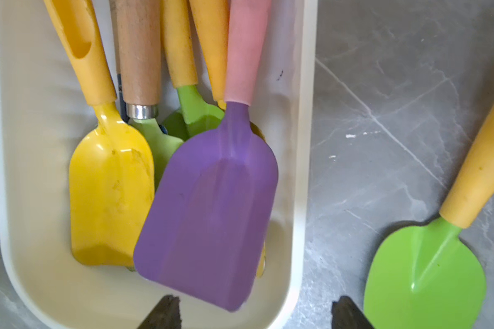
How far is the shovel near column 426, row 280 from the end effector fingertips in cm? Digits only.

15.6

Would the hand remain short of the white storage box near column 94, row 304 following a 3 centimetres forward move along its axis?

yes

Operator check: the white storage box near column 94, row 304 left or right of TCP?

left

